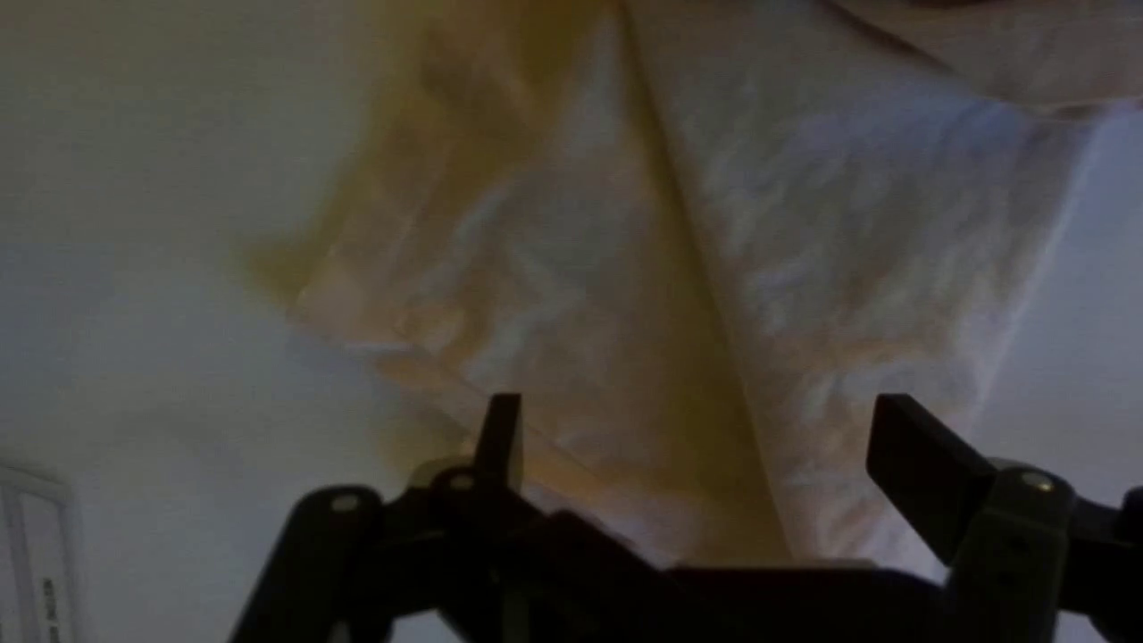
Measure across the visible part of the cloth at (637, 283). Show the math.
Physical size ≈ 24.1 cm
Opposite edges: (269, 283), (1030, 283)
Size in the image = 1030 - 269 = 761 px
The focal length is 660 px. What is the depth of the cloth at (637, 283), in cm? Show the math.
Depth = focal length * physical size / size in the image = 660 * 24.1 / 761 = 20.9 cm
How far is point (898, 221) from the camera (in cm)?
18.6
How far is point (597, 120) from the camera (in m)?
0.191
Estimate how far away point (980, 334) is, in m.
0.194
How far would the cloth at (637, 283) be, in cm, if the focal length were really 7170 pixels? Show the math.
Depth = focal length * physical size / size in the image = 7170 * 24.1 / 761 = 227.1 cm
